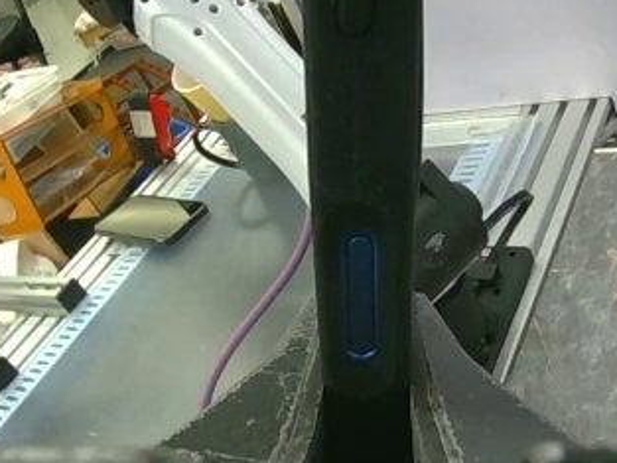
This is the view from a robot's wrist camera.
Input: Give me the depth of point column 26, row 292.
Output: 87.2 centimeters
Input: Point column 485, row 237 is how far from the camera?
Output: 47.7 centimeters
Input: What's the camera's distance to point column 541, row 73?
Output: 72.9 centimeters
